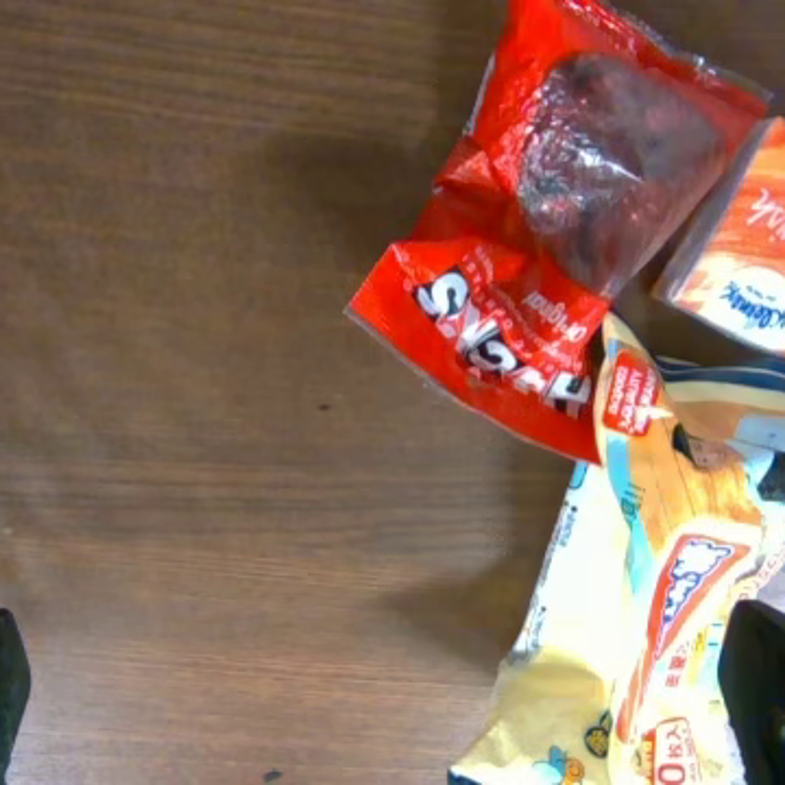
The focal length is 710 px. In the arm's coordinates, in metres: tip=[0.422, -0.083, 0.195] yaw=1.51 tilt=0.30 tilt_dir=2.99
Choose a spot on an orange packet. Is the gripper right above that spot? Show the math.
Orange packet: at (777, 219)
Where the gripper would land: (364, 399)
Error right in the picture: about 0.150 m
Error up in the picture: about 0.072 m
Picture right, in the arm's axes = (cos(yaw), sin(yaw)) = (cos(1.51), sin(1.51)) = (0.061, 0.998)
Picture up, in the arm's axes = (-sin(yaw), cos(yaw)) = (-0.998, 0.061)
Move = error right * picture right + error up * picture up = 0.150 * (0.061, 0.998) + 0.072 * (-0.998, 0.061) = (-0.063, 0.154) m
Target = tip + move = (0.422, -0.083) + (-0.063, 0.154) = (0.359, 0.071) m
Length of the move = sqrt((-0.063)^2 + 0.154^2) = 0.166 m
Lined up (within 0.02 m)? 0.166 >= 0.02, so no
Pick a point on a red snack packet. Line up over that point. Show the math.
Red snack packet: at (611, 121)
Where the gripper would land: (364, 399)
Error right in the picture: about 0.084 m
Error up in the picture: about 0.103 m
Picture right, in the arm's axes = (cos(yaw), sin(yaw)) = (cos(1.51), sin(1.51)) = (0.061, 0.998)
Picture up, in the arm's axes = (-sin(yaw), cos(yaw)) = (-0.998, 0.061)
Move = error right * picture right + error up * picture up = 0.084 * (0.061, 0.998) + 0.103 * (-0.998, 0.061) = (-0.098, 0.090) m
Target = tip + move = (0.422, -0.083) + (-0.098, 0.090) = (0.324, 0.007) m
Length of the move = sqrt((-0.098)^2 + 0.090^2) = 0.133 m
Lined up before moving (within 0.02 m)? 0.133 >= 0.02, so no
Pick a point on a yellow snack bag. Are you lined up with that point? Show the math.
Yellow snack bag: at (738, 443)
Where the gripper would land: (364, 399)
Error right in the picture: about 0.127 m
Error up in the picture: about -0.004 m
Picture right, in the arm's axes = (cos(yaw), sin(yaw)) = (cos(1.51), sin(1.51)) = (0.061, 0.998)
Picture up, in the arm's axes = (-sin(yaw), cos(yaw)) = (-0.998, 0.061)
Move = error right * picture right + error up * picture up = 0.127 * (0.061, 0.998) + (-0.004) * (-0.998, 0.061) = (0.012, 0.127) m
Target = tip + move = (0.422, -0.083) + (0.012, 0.127) = (0.434, 0.044) m
Length of the move = sqrt(0.012^2 + 0.127^2) = 0.128 m
Lined up (within 0.02 m)? 0.128 >= 0.02, so no
